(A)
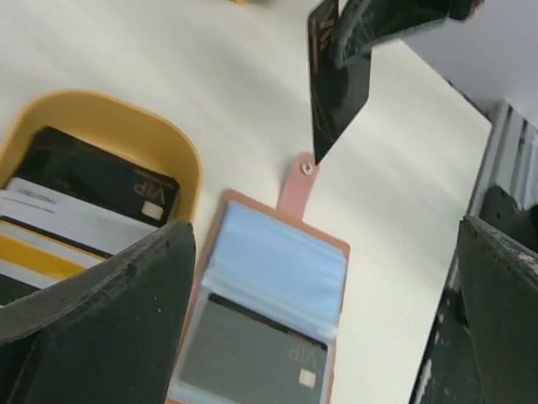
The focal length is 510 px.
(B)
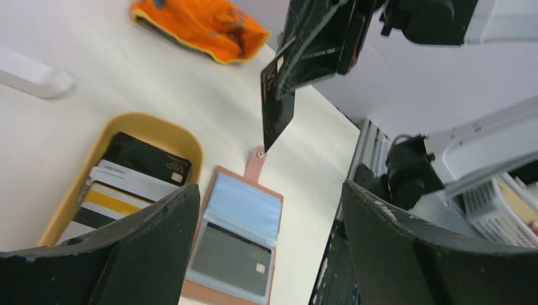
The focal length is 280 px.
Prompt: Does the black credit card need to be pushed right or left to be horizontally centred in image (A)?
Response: Right.

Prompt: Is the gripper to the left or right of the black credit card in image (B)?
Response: Right.

